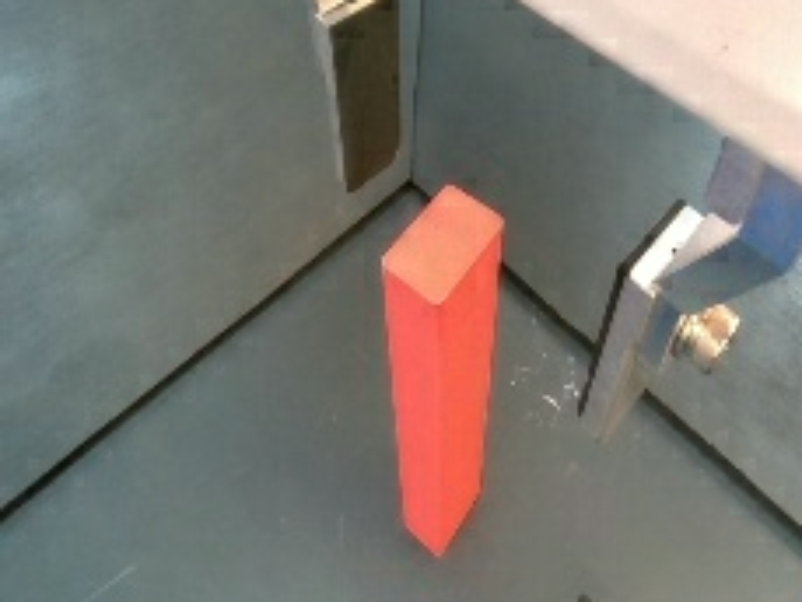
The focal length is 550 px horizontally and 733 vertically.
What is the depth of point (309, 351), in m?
0.362
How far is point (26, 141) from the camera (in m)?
0.300
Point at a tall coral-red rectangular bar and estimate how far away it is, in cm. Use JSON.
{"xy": [439, 365], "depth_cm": 19.7}
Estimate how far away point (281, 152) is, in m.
0.376
